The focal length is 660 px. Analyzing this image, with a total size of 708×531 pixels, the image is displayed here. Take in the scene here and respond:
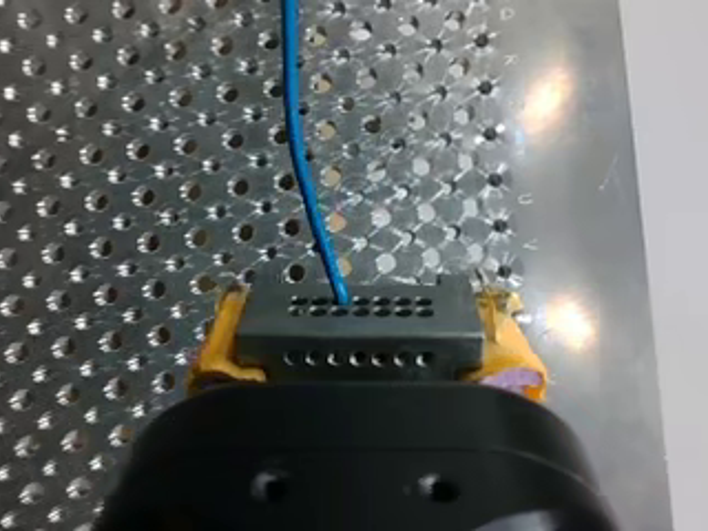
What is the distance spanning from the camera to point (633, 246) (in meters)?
0.289

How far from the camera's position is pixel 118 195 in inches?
11.22

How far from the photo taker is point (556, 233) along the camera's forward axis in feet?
0.946

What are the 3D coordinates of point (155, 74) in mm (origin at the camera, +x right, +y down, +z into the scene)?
(-85, -83, 288)

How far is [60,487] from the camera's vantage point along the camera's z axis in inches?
11.14

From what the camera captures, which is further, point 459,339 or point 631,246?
point 631,246

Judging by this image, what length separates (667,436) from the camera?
29.4 centimetres

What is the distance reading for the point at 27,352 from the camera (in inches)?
11.18

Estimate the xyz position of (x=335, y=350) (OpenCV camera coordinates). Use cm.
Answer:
(-0.3, 1.5, 11.4)

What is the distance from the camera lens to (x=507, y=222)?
288mm

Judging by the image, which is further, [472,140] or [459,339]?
[472,140]

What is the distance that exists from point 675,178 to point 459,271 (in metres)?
0.106

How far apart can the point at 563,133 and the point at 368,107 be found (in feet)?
0.281

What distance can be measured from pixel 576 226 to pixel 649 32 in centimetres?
9.3

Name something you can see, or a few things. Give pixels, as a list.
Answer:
- black connector (352, 328)
- blue cable (306, 167)

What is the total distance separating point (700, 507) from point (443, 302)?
247mm

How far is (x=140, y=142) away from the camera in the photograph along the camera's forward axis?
0.286 meters

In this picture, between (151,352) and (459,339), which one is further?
(151,352)
